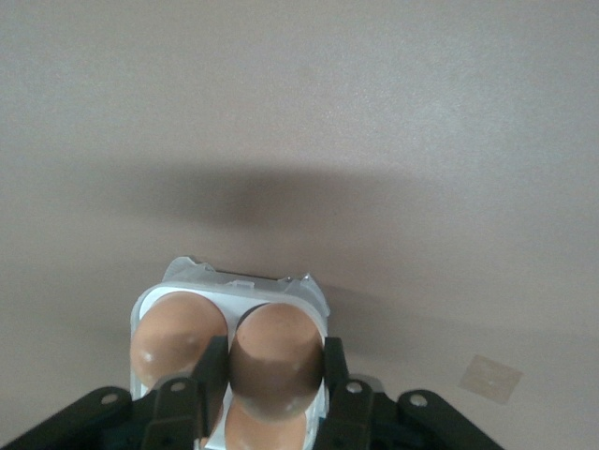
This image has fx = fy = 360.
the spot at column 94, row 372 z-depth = 22.9 cm
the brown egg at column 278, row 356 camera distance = 13.9 cm
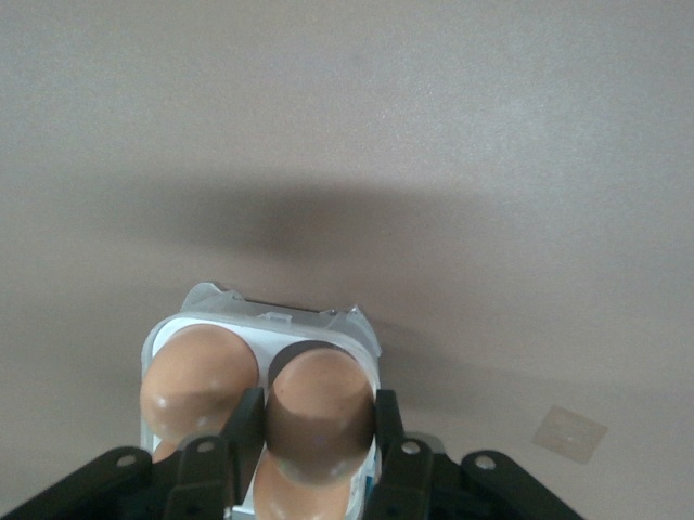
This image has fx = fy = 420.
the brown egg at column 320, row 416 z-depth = 13.6 cm
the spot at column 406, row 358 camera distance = 19.8 cm
